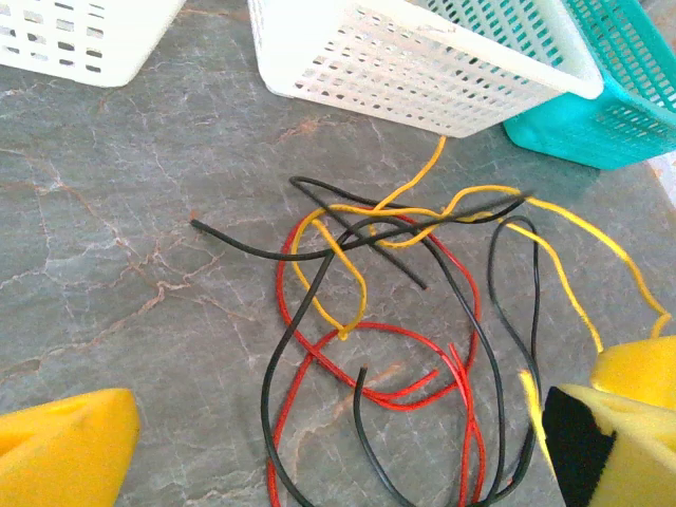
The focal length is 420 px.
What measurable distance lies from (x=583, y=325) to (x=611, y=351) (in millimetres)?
215

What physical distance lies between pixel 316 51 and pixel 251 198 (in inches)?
3.52

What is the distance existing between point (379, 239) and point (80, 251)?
16.1 centimetres

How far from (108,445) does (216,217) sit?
0.488ft

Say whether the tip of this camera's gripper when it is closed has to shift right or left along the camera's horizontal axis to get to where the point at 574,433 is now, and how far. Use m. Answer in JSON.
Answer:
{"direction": "right", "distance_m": 0.047}

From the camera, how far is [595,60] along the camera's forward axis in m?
0.31

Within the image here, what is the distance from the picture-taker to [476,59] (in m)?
0.25

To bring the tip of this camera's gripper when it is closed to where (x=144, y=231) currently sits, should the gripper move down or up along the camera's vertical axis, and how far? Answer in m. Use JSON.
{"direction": "up", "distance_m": 0.046}

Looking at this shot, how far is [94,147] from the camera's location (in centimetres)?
20.4

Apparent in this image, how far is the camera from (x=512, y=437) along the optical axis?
0.837 feet

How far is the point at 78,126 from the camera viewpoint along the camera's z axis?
204mm

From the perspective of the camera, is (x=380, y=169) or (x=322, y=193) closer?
(x=322, y=193)

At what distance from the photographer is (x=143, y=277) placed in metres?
0.19

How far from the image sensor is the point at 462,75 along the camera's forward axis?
10.28 inches

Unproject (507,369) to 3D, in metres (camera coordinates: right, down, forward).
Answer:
(0.118, 0.077, 0.278)

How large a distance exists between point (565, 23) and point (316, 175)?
0.775 feet

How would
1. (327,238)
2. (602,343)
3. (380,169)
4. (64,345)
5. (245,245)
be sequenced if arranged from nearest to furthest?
(64,345) < (245,245) < (327,238) < (380,169) < (602,343)

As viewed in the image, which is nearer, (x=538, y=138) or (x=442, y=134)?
(x=442, y=134)

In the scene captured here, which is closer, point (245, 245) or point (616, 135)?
point (245, 245)

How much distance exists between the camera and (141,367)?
0.567 feet

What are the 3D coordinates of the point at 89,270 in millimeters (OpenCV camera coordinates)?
(-106, 7, 179)

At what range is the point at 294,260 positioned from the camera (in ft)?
0.74

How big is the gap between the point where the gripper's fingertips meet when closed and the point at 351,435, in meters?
0.12

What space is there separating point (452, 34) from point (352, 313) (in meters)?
0.15

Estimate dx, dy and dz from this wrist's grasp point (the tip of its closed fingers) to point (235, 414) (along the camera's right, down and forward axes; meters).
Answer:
(-0.044, 0.036, 0.089)

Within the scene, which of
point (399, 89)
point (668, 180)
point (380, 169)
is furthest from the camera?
point (668, 180)

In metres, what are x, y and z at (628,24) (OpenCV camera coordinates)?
(0.370, -0.287, 0.515)
